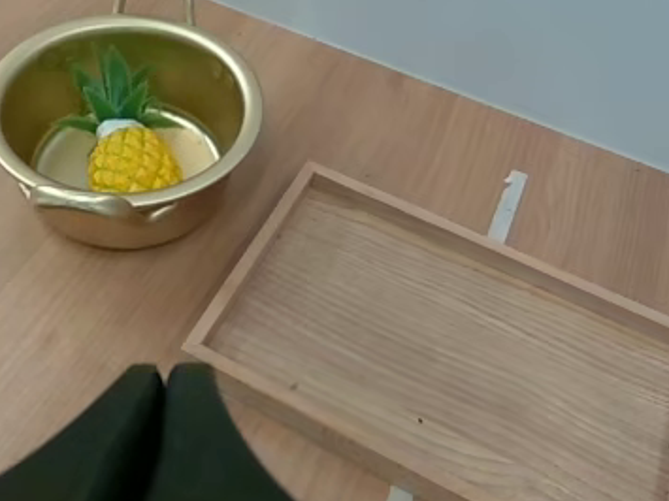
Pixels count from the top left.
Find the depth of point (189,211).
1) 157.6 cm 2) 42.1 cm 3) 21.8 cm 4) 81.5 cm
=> 2)
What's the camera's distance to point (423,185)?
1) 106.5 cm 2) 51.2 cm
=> 2)
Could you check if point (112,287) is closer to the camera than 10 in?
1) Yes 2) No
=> 2)
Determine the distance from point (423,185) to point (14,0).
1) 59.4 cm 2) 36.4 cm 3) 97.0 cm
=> 2)
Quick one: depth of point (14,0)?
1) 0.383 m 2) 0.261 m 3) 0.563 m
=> 3)
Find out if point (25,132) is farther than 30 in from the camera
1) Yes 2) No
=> 2)
